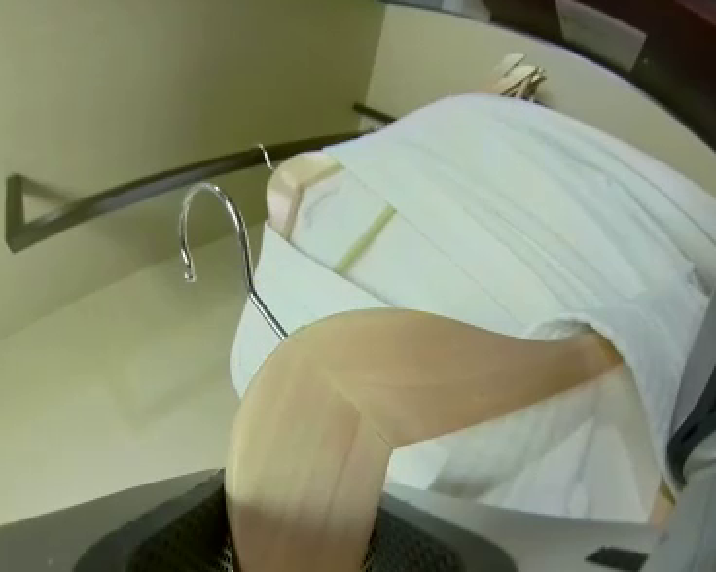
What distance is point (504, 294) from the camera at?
26.3 cm.
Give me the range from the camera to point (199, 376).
40.2 cm.
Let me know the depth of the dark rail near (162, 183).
28.5 cm.
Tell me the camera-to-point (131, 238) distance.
46.2 cm.
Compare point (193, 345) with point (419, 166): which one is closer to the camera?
Point (419, 166).
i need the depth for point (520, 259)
26.1 cm.
